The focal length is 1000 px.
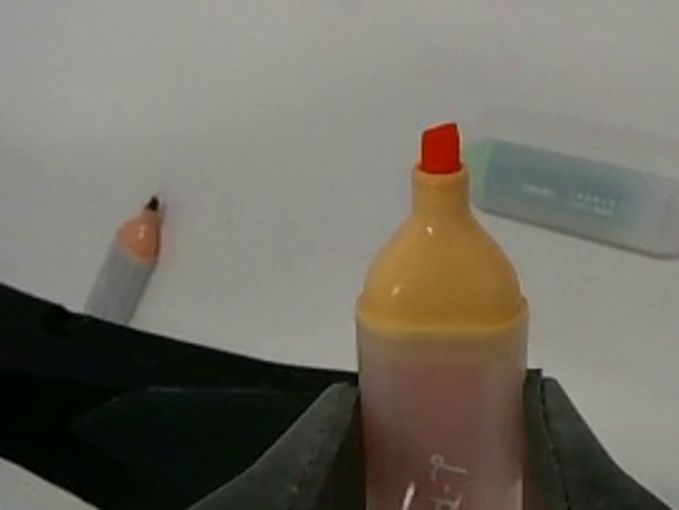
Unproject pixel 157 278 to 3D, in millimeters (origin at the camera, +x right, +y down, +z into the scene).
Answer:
(-83, 11, 484)

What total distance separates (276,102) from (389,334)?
1.009ft

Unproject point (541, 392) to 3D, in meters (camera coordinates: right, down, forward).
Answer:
(0.027, 0.019, 0.133)

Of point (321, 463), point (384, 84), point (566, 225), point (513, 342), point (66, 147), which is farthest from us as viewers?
point (66, 147)

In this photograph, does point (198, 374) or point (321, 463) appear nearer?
point (321, 463)

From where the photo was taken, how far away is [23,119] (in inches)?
22.30

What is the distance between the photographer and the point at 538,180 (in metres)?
0.327

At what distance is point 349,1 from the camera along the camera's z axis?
1.309 ft

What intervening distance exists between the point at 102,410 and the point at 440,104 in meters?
0.216

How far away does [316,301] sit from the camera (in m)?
0.410

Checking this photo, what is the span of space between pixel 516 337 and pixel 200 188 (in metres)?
0.343

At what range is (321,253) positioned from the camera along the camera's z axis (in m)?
0.408

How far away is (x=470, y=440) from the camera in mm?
135

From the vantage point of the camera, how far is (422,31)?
372 mm

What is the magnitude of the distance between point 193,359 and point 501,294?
7.7 centimetres

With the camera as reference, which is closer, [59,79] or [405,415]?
[405,415]

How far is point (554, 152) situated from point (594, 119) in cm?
1.7

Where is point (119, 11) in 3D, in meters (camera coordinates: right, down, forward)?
(-0.105, -0.118, 0.506)

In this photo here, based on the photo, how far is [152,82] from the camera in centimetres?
48.8

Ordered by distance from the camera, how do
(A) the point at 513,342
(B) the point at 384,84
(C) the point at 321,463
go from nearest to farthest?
1. (C) the point at 321,463
2. (A) the point at 513,342
3. (B) the point at 384,84

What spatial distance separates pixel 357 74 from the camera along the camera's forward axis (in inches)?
15.56

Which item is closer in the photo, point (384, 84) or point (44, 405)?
point (44, 405)
